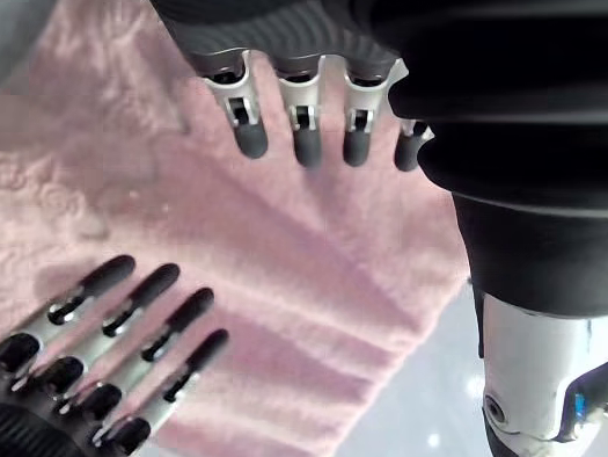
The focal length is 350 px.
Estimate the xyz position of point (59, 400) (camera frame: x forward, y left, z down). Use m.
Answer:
(0.159, 0.104, 0.074)

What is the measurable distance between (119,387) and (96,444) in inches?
0.93

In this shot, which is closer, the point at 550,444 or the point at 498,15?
the point at 498,15

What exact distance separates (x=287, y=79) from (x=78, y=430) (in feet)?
0.571

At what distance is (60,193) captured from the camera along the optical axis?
283mm

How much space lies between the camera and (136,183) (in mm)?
292

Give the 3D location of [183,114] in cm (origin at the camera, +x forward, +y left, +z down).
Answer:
(29.2, 9.5, -9.1)

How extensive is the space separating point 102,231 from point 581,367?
12.17 inches

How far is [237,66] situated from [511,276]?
0.124 metres

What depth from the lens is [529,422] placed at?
98 mm

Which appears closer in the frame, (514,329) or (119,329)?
(514,329)

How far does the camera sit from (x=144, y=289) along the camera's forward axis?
21.1 cm

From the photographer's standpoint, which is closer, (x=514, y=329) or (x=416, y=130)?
(x=514, y=329)

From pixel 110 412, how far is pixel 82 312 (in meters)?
0.054

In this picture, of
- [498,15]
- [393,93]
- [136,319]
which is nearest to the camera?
[498,15]

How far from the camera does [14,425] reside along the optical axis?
145mm

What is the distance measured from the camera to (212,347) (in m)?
0.205

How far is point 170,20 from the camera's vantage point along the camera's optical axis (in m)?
0.094

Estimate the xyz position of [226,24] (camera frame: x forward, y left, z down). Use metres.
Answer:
(0.089, 0.019, -0.050)

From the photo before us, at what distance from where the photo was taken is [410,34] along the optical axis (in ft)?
0.214

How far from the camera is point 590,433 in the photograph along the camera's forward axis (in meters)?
0.102

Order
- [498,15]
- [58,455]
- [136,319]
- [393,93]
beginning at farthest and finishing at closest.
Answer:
[136,319] → [58,455] → [393,93] → [498,15]
